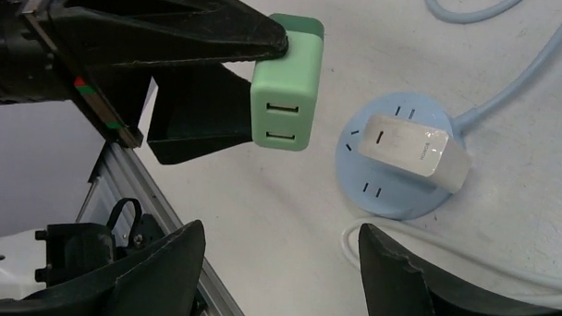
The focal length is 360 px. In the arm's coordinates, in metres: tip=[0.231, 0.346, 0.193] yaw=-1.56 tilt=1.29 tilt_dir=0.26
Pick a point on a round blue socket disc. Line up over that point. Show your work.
Round blue socket disc: at (388, 196)
Where the gripper would land: (430, 268)
Offset right in the picture ≈ -0.015 m
Offset up in the picture ≈ 0.053 m
Picture right, in the arm's axes = (cos(yaw), sin(yaw)) = (cos(-1.56), sin(-1.56)) = (0.011, -1.000)
Picture up, in the arm's axes = (-sin(yaw), cos(yaw)) = (1.000, 0.011)
Move = offset right * picture right + offset up * picture up = -0.015 * (0.011, -1.000) + 0.053 * (1.000, 0.011) = (0.053, 0.016) m
Goal = tip + move = (0.231, 0.346) + (0.053, 0.016) = (0.284, 0.362) m
Distance to move = sqrt(0.053^2 + 0.016^2) = 0.055 m
Lined up already (within 0.02 m)? 0.055 >= 0.02, so no
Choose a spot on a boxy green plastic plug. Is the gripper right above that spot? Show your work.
Boxy green plastic plug: at (288, 80)
Where the gripper would land: (430, 268)
Offset right in the picture ≈ 0.023 m, ignoring height (the point only appears left of the landing spot because of the viewpoint)
Offset up in the picture ≈ 0.051 m
Picture right, in the arm's axes = (cos(yaw), sin(yaw)) = (cos(-1.56), sin(-1.56)) = (0.011, -1.000)
Picture up, in the arm's axes = (-sin(yaw), cos(yaw)) = (1.000, 0.011)
Move = offset right * picture right + offset up * picture up = 0.023 * (0.011, -1.000) + 0.051 * (1.000, 0.011) = (0.051, -0.022) m
Goal = tip + move = (0.231, 0.346) + (0.051, -0.022) = (0.282, 0.324) m
Distance to move = sqrt(0.051^2 + (-0.022)^2) = 0.056 m
Lined up (within 0.02 m)? 0.056 >= 0.02, so no
